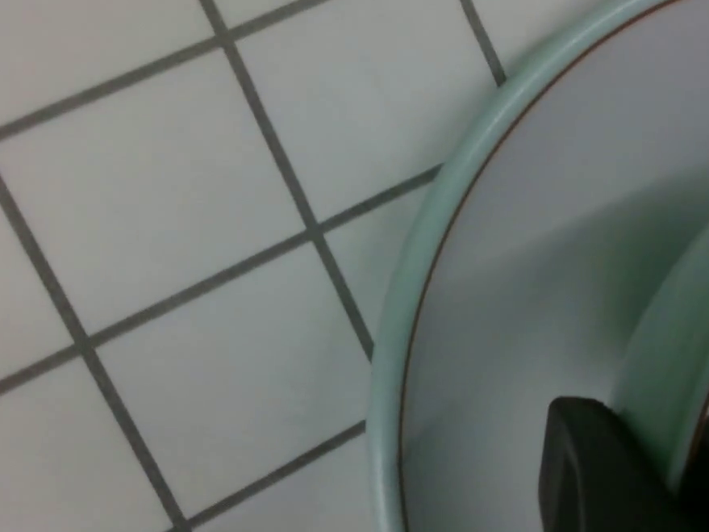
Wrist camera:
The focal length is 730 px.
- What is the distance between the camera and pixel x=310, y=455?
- Roughly 136 mm.
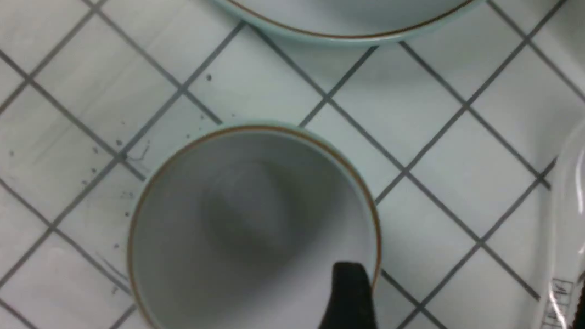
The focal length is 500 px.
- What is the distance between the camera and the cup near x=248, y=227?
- Roughly 216 mm.
